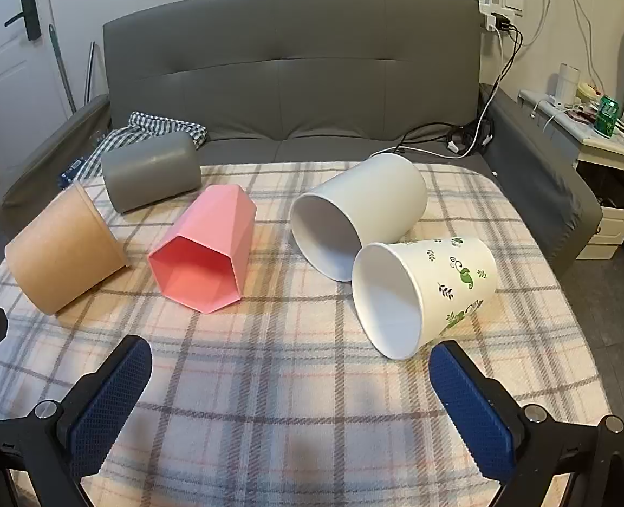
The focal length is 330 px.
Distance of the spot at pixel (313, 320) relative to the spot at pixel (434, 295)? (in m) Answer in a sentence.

In the real scene, the spot at pixel (434, 295) and the spot at pixel (313, 320) are separated by 0.091 m, point to point.

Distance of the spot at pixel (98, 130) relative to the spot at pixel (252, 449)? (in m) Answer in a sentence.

In the real scene, the spot at pixel (252, 449) and the spot at pixel (98, 130) are separated by 1.101 m, point to point.

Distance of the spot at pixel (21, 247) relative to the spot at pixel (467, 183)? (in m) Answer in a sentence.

In the real scene, the spot at pixel (467, 183) and the spot at pixel (21, 247) are separated by 0.444 m, point to point.

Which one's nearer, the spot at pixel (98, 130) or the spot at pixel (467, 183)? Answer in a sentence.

Depth-wise, of the spot at pixel (98, 130) and the spot at pixel (467, 183), the nearer is the spot at pixel (467, 183).

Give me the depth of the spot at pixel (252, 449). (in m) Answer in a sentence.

The spot at pixel (252, 449) has a depth from the camera of 0.160 m.

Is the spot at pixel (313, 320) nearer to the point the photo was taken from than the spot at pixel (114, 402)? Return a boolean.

false

